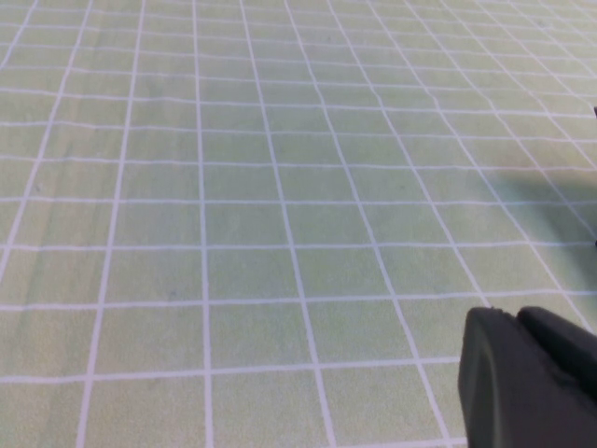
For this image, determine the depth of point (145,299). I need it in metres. 0.276
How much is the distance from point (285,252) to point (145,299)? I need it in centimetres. 8.0
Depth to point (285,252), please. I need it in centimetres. 31.3
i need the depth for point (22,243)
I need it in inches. 11.6
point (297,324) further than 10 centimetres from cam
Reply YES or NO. YES.
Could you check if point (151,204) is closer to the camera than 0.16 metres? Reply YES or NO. NO.
